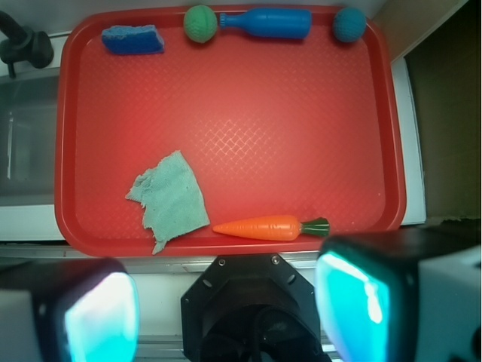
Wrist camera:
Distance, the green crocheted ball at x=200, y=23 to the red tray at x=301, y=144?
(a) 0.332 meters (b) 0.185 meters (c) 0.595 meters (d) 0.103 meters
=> (b)
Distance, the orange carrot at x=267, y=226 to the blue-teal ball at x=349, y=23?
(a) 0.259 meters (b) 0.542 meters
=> (a)
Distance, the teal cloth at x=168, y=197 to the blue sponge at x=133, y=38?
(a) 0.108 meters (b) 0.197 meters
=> (b)
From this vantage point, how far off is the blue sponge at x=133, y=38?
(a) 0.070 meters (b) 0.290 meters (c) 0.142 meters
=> (b)
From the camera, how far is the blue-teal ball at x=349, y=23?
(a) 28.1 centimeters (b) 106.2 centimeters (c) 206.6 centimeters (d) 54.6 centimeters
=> (a)
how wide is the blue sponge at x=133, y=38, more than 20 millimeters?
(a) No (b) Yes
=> (b)
